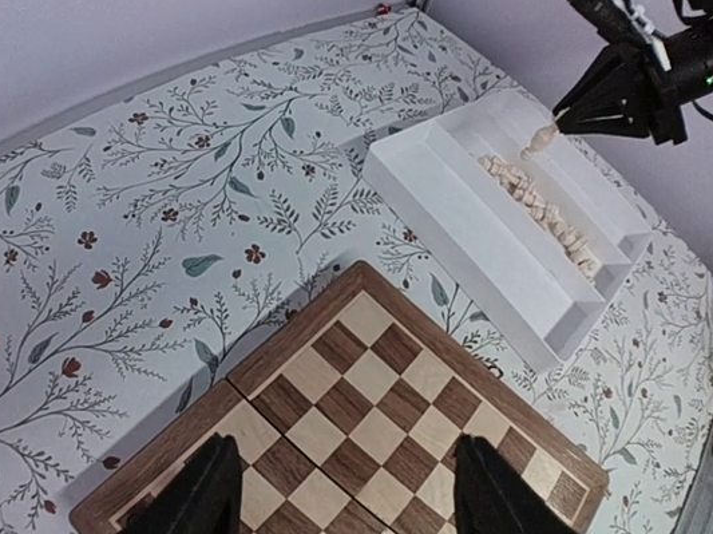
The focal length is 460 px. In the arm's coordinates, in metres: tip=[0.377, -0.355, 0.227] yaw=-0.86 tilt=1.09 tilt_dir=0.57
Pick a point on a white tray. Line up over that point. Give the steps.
White tray: pixel (515, 271)
Spot straight below the gripper: (267, 491)
Gap right in the picture ≈ 0.225 m
Gap up in the picture ≈ 0.202 m
Picture right, in the arm's axes = (cos(yaw), sin(yaw)) = (cos(-0.86), sin(-0.86)) = (0.652, -0.758)
Picture up, in the arm's axes = (-sin(yaw), cos(yaw)) = (0.758, 0.652)
Move = gap right × picture right + gap up × picture up = 0.225 × (0.652, -0.758) + 0.202 × (0.758, 0.652) = (0.300, -0.039) m
New position = tip + move = (0.377, -0.355) + (0.300, -0.039) = (0.677, -0.394) m
Length of the move = √(0.300² + (-0.039)²) = 0.303 m
Lined up to begin with (within 0.02 m)? 0.303 ≥ 0.02, so no
